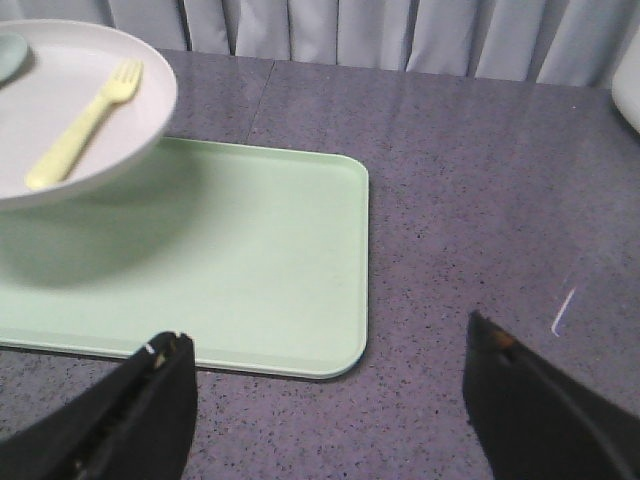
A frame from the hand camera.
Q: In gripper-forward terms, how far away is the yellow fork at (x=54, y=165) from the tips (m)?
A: I'd say 0.272 metres.
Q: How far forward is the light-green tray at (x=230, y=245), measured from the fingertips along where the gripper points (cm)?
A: Approx. 29.3 centimetres.
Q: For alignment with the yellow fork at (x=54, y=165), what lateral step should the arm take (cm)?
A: 20.5 centimetres left, more or less.
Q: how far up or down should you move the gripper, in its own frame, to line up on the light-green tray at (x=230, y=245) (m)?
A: Go 0.091 metres down.
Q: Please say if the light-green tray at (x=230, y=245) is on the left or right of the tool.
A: It's left for the light-green tray at (x=230, y=245).
